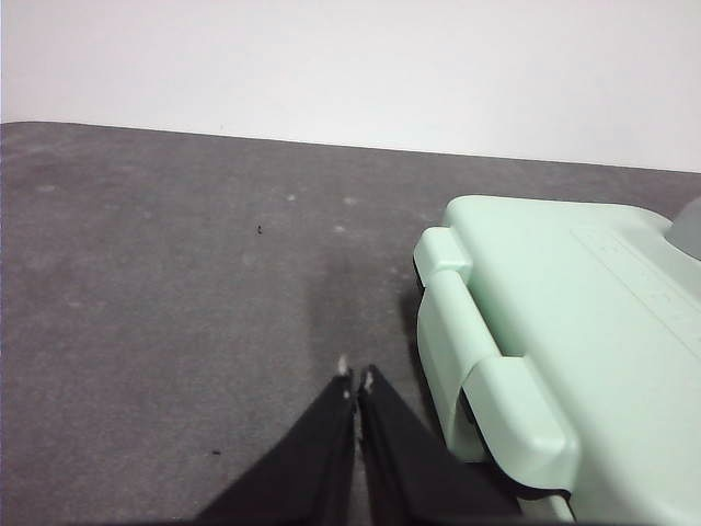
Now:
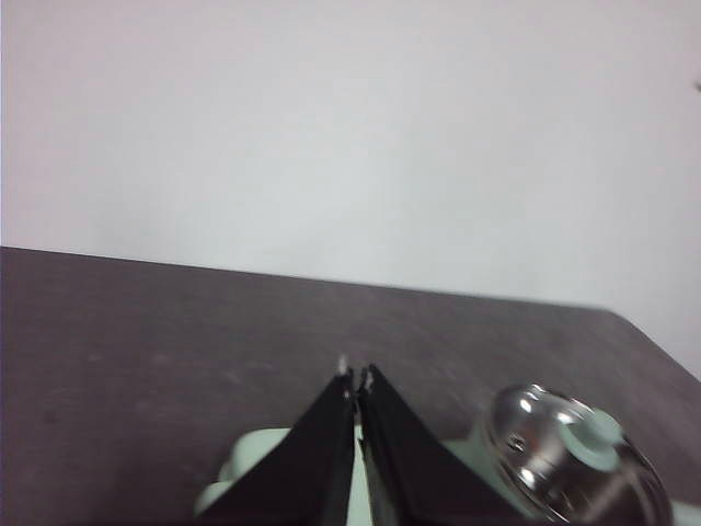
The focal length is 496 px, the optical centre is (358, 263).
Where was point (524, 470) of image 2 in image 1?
out of view
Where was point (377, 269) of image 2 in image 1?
[563, 139]
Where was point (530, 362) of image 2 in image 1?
out of view
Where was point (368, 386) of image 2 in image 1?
on the gripper
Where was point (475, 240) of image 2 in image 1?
[686, 93]
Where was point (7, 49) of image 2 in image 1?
out of view
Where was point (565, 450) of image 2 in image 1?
out of view
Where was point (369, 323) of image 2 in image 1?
[563, 186]
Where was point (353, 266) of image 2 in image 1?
[535, 137]
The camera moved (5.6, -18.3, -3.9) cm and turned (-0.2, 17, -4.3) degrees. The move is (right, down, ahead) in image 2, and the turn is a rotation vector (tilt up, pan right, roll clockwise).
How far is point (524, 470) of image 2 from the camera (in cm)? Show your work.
In image 1: out of view, so can't triangulate
Depth ≈ 44.0 cm
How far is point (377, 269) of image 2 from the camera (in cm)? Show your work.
In image 1: (563, 139)
Lens distortion: small
Corrected for the turn = (563, 139) rotated by (0.2, -17, 4.3) degrees = (413, 156)
Parallax in y = 156 − 269 = -113 px
Pixels from centre = 156 − 263 = -107 px
Depth = (focal length × move down − pixels from centre × move ahead) ÷ parallax = (496 × (-18.3) − (-107) × (-3.9)) ÷ (-113) = (-9076.8 − 417.3) ÷ (-113) = -9494.1 ÷ (-113) = 84.0 cm
